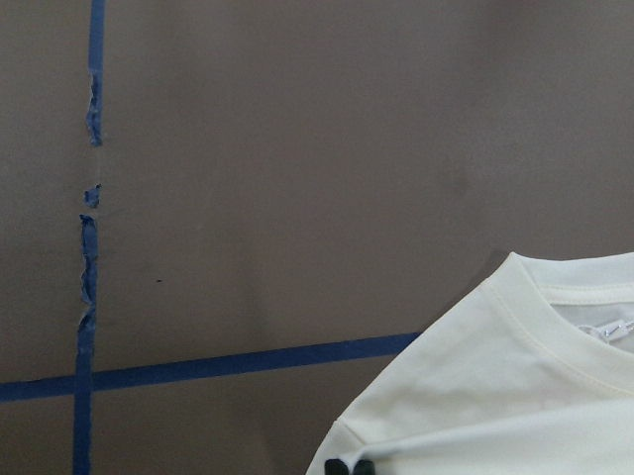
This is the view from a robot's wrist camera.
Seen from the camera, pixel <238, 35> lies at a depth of 317 mm.
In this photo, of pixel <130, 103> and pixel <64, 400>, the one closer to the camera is pixel <64, 400>.
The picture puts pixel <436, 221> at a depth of 271 mm.
